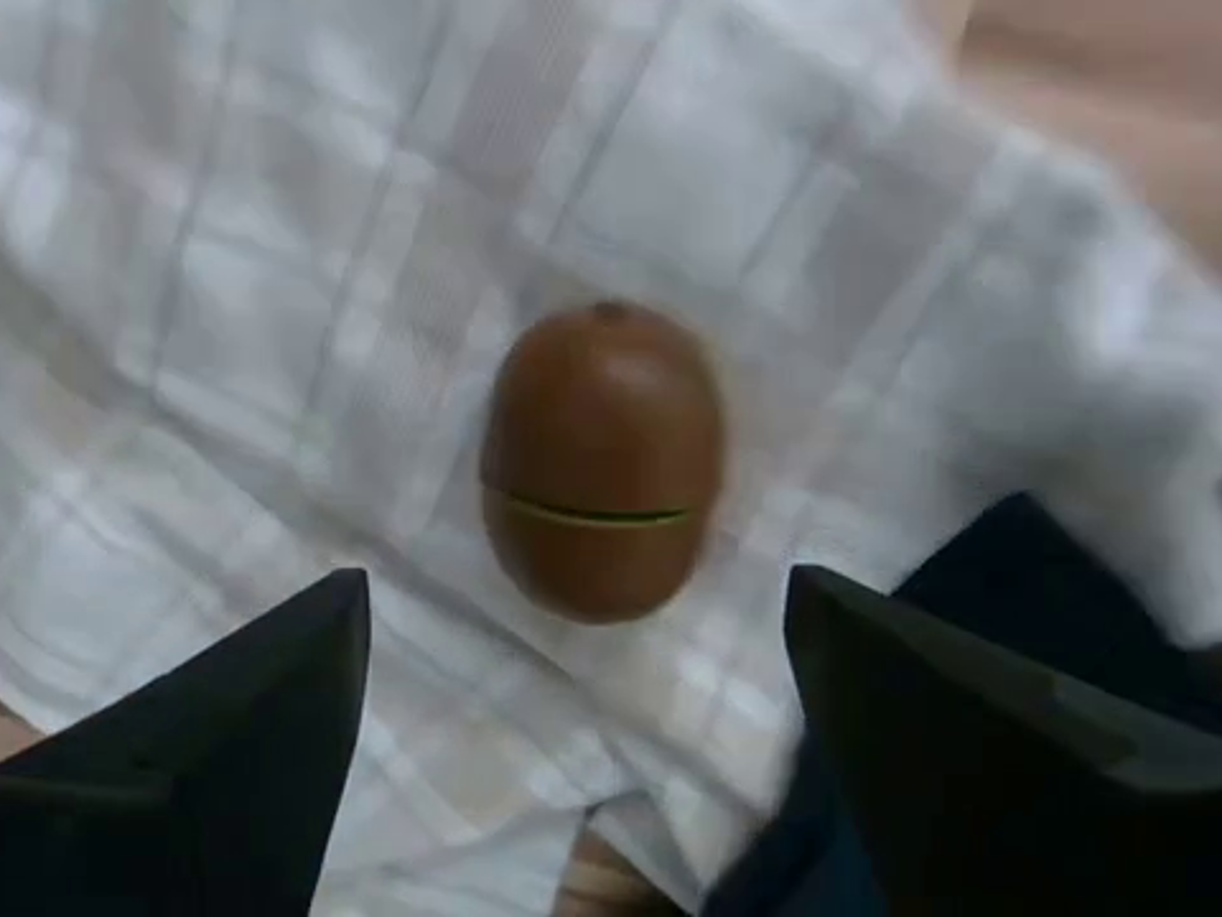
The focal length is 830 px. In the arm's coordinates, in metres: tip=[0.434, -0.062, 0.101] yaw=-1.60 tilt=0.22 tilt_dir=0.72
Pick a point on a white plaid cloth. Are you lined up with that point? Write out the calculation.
White plaid cloth: at (128, 255)
Spot straight below the gripper: (602, 509)
Error right in the image ≈ -0.110 m
Error up in the image ≈ 0.048 m
Image right, in the arm's axes = (cos(yaw), sin(yaw)) = (cos(-1.60), sin(-1.60)) = (-0.029, -1.000)
Image up, in the arm's axes = (-sin(yaw), cos(yaw)) = (1.000, -0.029)
Move = error right * image right + error up * image up = -0.110 * (-0.029, -1.000) + 0.048 * (1.000, -0.029) = (0.051, 0.109) m
New position = tip + move = (0.434, -0.062) + (0.051, 0.109) = (0.485, 0.047) m
Distance to move = sqrt(0.051^2 + 0.109^2) = 0.120 m
Lined up (within 0.02 m)? 0.120 >= 0.02, so no
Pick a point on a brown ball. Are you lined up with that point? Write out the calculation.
Brown ball: at (604, 444)
Spot straight below the gripper: (602, 509)
Error right in the image ≈ 0.001 m
Error up in the image ≈ 0.012 m
Image right, in the arm's axes = (cos(yaw), sin(yaw)) = (cos(-1.60), sin(-1.60)) = (-0.029, -1.000)
Image up, in the arm's axes = (-sin(yaw), cos(yaw)) = (1.000, -0.029)
Move = error right * image right + error up * image up = 0.001 * (-0.029, -1.000) + 0.012 * (1.000, -0.029) = (0.012, -0.001) m
New position = tip + move = (0.434, -0.062) + (0.012, -0.001) = (0.446, -0.063) m
Distance to move = sqrt(0.012^2 + (-0.001)^2) = 0.012 m
Lined up (within 0.02 m)? 0.012 < 0.02, so yes
